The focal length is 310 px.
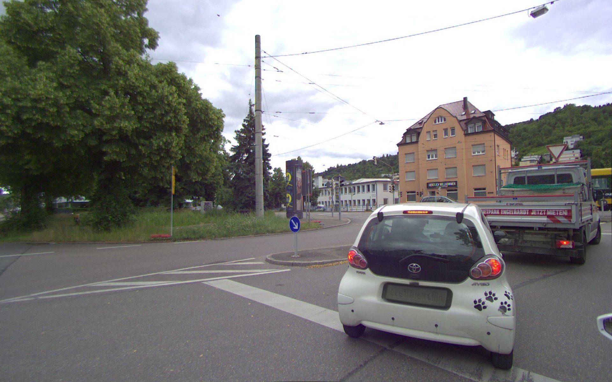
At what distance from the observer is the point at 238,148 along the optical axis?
102ft

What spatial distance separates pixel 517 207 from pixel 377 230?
15.5ft

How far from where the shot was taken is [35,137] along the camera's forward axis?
53.3ft

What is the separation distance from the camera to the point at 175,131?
15.9 m

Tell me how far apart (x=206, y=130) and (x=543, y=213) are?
55.3 ft

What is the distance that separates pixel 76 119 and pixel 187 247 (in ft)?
27.0

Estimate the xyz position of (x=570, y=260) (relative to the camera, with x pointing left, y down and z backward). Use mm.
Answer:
(-5938, 1472, -7108)

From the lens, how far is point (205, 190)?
126 ft

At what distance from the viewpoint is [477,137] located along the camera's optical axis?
160ft

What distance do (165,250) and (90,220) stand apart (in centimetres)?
893

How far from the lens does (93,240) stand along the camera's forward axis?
574 inches

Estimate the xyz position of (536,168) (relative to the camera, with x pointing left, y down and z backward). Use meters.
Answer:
(-6.47, -0.68, -8.88)

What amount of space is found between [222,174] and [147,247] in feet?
113

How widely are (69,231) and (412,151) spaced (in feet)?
169

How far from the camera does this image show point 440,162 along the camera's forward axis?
172 feet

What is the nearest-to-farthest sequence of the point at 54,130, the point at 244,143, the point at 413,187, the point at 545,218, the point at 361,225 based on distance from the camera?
the point at 361,225 < the point at 545,218 < the point at 54,130 < the point at 244,143 < the point at 413,187

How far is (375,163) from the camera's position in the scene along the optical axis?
35.4m

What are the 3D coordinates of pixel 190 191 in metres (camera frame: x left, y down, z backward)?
(13.42, -0.20, -35.59)

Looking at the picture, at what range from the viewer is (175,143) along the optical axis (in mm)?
16028

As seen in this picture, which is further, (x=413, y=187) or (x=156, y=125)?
(x=413, y=187)

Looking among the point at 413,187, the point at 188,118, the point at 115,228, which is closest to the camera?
the point at 115,228

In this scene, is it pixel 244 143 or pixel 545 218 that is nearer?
pixel 545 218

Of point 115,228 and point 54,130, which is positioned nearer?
point 54,130
